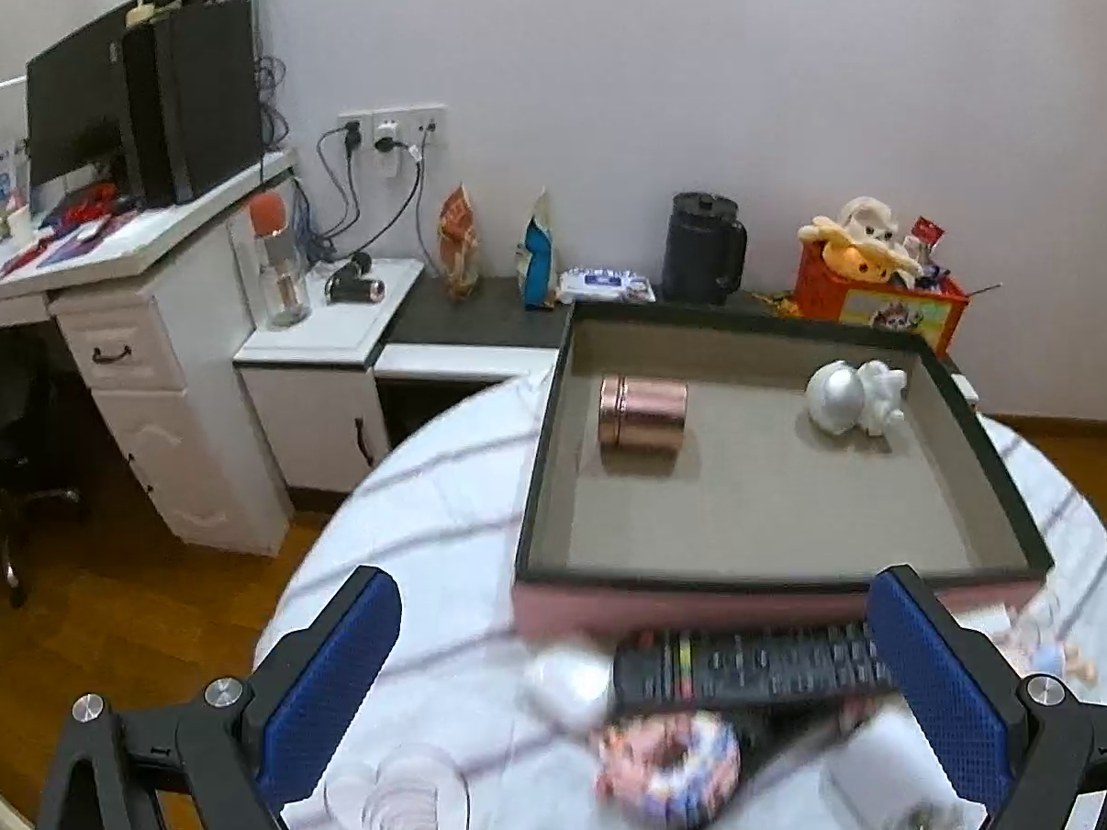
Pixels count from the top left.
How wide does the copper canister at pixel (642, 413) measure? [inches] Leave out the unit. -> 2.2
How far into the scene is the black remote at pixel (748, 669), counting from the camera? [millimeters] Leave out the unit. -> 221
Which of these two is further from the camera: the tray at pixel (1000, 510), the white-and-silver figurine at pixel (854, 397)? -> white-and-silver figurine
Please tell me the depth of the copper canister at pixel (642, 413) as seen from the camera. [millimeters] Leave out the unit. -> 353
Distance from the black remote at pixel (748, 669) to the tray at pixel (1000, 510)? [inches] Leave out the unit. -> 7.6
